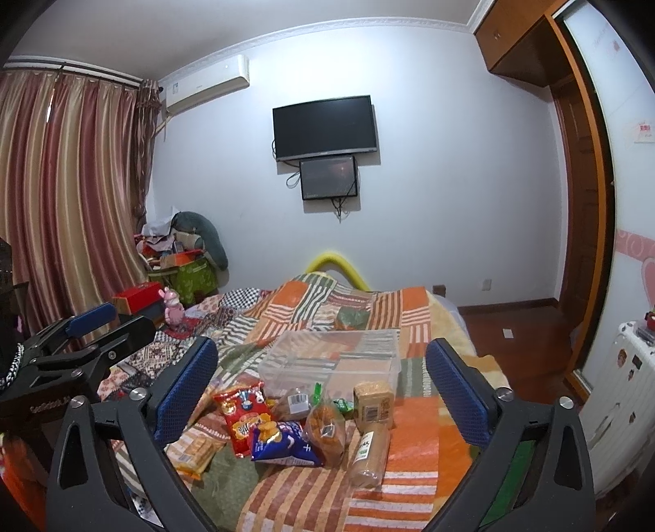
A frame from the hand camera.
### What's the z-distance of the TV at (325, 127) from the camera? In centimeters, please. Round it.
I'd say 157 cm.

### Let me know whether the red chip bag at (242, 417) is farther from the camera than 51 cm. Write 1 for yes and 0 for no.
0

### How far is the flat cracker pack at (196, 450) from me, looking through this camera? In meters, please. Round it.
The camera is 0.29 m from the flat cracker pack at (196, 450).

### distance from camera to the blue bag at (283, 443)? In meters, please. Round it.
Maybe 0.27 m.

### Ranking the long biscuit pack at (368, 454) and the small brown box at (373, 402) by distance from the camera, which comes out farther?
The small brown box is the more distant one.

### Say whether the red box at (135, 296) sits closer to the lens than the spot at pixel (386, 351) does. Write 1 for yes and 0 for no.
0

